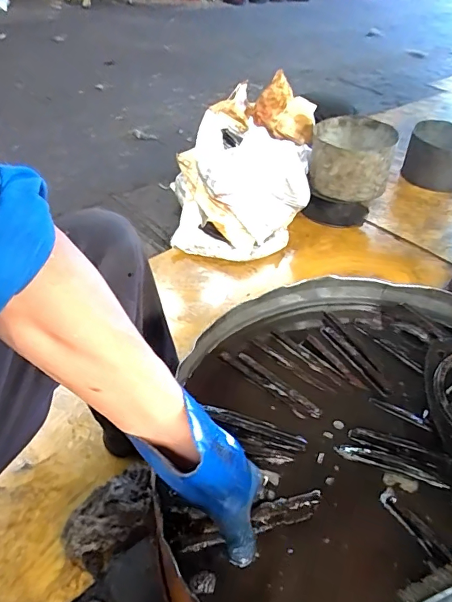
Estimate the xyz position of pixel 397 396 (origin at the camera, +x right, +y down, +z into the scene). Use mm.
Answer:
(235, 130, 599)

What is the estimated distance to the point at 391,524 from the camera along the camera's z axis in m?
0.472

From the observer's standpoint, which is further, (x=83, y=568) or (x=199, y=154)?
(x=199, y=154)

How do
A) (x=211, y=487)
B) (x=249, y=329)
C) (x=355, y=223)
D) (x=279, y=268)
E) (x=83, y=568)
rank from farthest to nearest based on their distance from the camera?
(x=355, y=223), (x=279, y=268), (x=83, y=568), (x=249, y=329), (x=211, y=487)

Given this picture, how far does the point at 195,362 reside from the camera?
2.076 ft

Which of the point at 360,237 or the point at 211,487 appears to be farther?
the point at 360,237

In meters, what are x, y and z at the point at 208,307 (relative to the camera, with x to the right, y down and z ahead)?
(-0.046, 0.020, 1.293)

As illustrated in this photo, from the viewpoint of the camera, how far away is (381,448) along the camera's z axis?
536 millimetres

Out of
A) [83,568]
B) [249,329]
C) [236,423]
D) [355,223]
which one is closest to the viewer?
[236,423]

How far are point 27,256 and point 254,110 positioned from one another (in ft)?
4.803

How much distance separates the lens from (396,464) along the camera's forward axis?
523mm

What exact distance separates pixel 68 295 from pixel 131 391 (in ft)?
0.316

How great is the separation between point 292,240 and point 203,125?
1.635 ft

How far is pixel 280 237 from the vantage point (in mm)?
1501

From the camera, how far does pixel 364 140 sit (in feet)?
5.246

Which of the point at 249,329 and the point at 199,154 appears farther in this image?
the point at 199,154

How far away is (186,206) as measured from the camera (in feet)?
4.946

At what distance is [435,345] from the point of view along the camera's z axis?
0.597 m

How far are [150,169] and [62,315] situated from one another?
164.2 centimetres

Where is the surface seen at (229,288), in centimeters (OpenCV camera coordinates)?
(1.5, -3.8, 139.5)

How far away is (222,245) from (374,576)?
44.80 inches

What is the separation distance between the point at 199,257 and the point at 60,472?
2.543 feet

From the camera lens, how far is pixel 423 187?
183.3 cm
